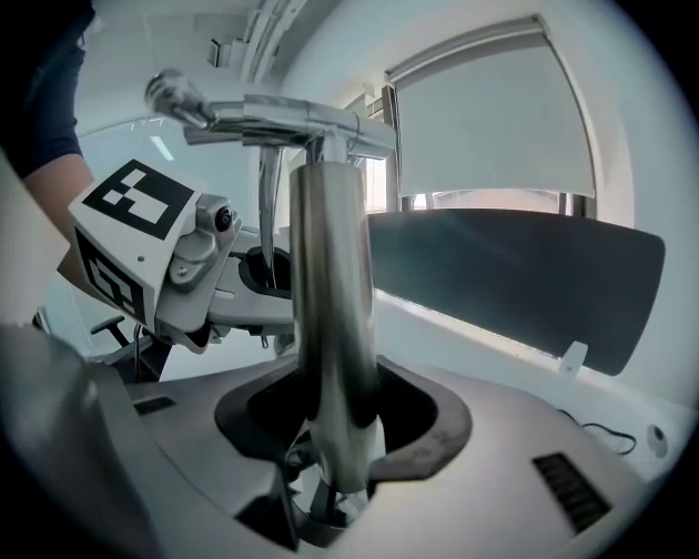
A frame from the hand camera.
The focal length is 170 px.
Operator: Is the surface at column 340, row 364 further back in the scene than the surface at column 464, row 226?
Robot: no
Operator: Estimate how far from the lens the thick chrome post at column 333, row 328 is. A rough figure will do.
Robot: 0.06 m
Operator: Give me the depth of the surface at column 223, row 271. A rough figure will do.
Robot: 0.10 m
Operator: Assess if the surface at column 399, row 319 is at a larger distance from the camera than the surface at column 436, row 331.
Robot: yes
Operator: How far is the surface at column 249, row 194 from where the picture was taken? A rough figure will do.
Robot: 1.47 m
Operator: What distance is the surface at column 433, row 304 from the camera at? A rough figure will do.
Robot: 0.39 m
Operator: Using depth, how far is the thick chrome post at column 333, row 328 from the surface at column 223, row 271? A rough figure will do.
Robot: 0.09 m
